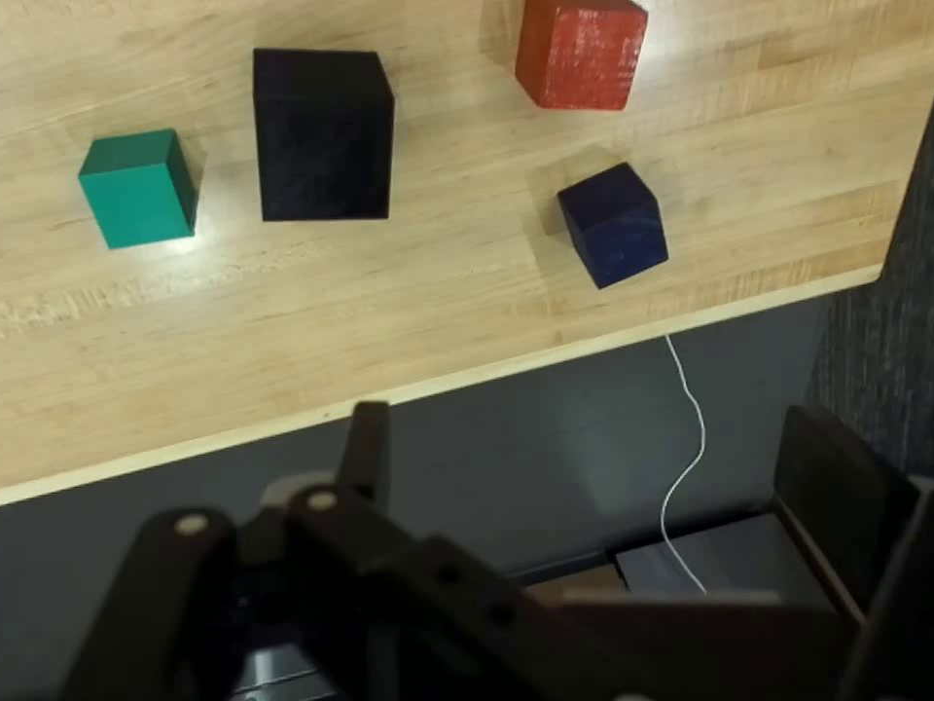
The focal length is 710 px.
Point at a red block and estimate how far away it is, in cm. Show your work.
Pixel: (582, 54)
Opposite edges: (517, 55), (638, 55)
Span in pixels = 638 - 517 = 121 px
Real span ≈ 6.6 cm
Depth = focal length · real span / span in pixels = 710 · 6.6 / 121 = 38.7 cm
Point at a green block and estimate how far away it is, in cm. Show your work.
Pixel: (138, 191)
Opposite edges: (129, 135), (147, 243)
Span in pixels = √((147 - 129)² + (243 - 135)²) = 109 px
Real span ≈ 6.0 cm
Depth = focal length · real span / span in pixels = 710 · 6.0 / 109 = 39.1 cm
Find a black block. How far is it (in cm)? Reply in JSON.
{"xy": [325, 136], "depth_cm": 34.1}
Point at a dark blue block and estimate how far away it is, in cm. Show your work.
Pixel: (615, 225)
Opposite edges: (593, 175), (637, 272)
Span in pixels = √((637 - 593)² + (272 - 175)²) = 107 px
Real span ≈ 6.9 cm
Depth = focal length · real span / span in pixels = 710 · 6.9 / 107 = 45.8 cm
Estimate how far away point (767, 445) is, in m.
2.459
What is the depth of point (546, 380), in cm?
200.7
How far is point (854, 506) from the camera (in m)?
0.131
